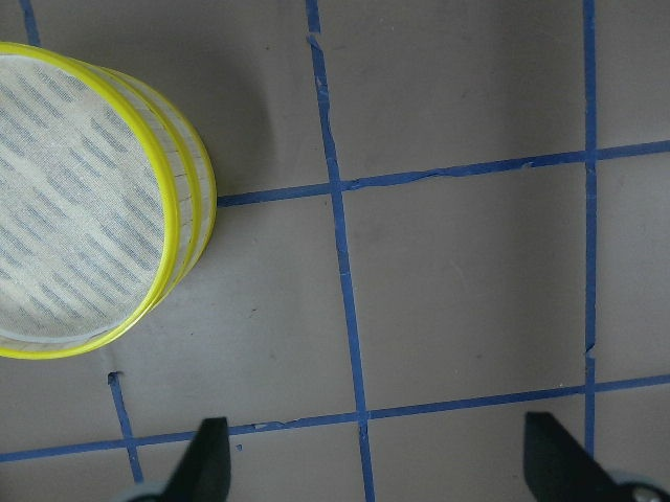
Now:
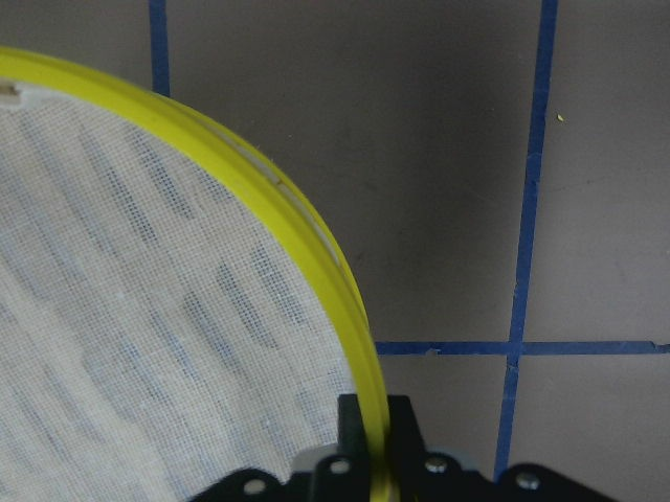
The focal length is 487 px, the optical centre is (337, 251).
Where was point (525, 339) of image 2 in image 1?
[598, 147]
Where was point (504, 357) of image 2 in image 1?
[583, 163]
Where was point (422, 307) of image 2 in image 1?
[515, 130]
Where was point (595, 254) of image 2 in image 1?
[645, 69]
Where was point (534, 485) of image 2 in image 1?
on the gripper
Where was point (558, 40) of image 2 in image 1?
out of view
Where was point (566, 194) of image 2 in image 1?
[617, 23]
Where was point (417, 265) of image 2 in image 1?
[508, 96]
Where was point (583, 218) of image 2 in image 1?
[632, 41]
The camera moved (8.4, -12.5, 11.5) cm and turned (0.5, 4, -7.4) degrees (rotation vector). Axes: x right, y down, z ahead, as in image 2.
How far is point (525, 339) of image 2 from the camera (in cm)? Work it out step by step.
Match in image 1: (598, 147)
Lens distortion: small
Without the rotation = (598, 147) rotated by (-0.5, -4, 7.4) degrees = (566, 186)
Shift in y = 186 − 339 = -153 px
Pixels from centre = 186 − 251 = -65 px
Depth = (focal length × move down − pixels from centre × move ahead) / shift = (487 × (-12.5) − (-65) × 11.5) / (-153) = (-6087.5 − (-747.5)) / (-153) = -5340 / (-153) = 34.9 cm
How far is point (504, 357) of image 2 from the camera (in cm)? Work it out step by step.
Match in image 1: (583, 163)
Lens distortion: small
Without the rotation = (583, 163) rotated by (-0.5, -4, 7.4) degrees = (550, 199)
Shift in y = 199 − 357 = -158 px
Pixels from centre = 199 − 251 = -52 px
Depth = (focal length × move down − pixels from centre × move ahead) / shift = (487 × (-12.5) − (-52) × 11.5) / (-158) = (-6087.5 − (-598)) / (-158) = -5489.5 / (-158) = 34.7 cm
